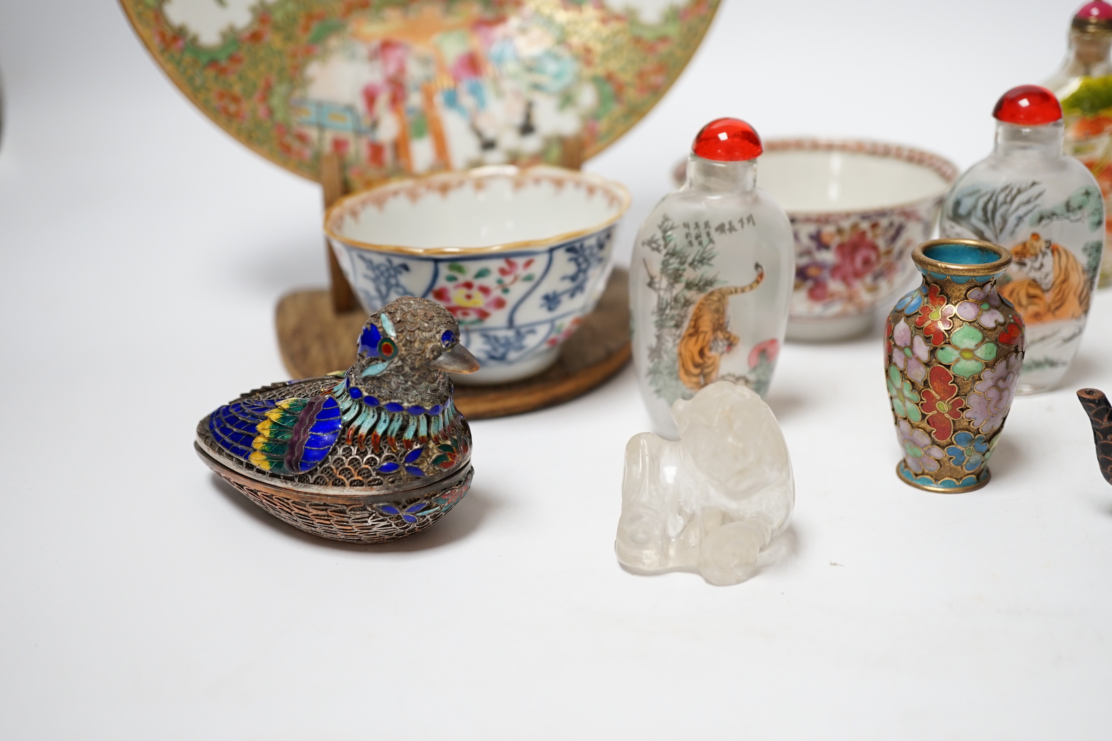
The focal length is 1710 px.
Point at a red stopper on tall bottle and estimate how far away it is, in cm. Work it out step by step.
Location: (727, 141)
Opposite edges: (694, 141), (760, 141)
Span in pixels = 760 - 694 = 66 px
True span ≈ 1.7 cm
Distance from the camera = focal length · true span / span in pixels = 1710 · 1.7 / 66 = 44.0 cm
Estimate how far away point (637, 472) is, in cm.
42.5
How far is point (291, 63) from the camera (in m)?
0.558
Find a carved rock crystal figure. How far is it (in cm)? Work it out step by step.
Location: (707, 488)
Opposite edges: (654, 572), (761, 399)
Span in pixels = √((761 - 654)² + (572 - 399)²) = 203 px
True span ≈ 5.0 cm
Distance from the camera = focal length · true span / span in pixels = 1710 · 5.0 / 203 = 42.1 cm
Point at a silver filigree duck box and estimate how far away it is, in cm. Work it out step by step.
Location: (357, 434)
Opposite edges: (239, 490), (477, 368)
Span in pixels = √((477 - 239)² + (490 - 368)²) = 267 px
True span ≈ 6.5 cm
Distance from the camera = focal length · true span / span in pixels = 1710 · 6.5 / 267 = 41.6 cm
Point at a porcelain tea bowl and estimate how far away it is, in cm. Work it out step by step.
Location: (485, 254)
Opposite edges: (327, 237), (609, 268)
Span in pixels = √((609 - 327)² + (268 - 237)²) = 284 px
True span ≈ 8.3 cm
Distance from the camera = focal length · true span / span in pixels = 1710 · 8.3 / 284 = 50.0 cm
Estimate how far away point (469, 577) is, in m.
0.426
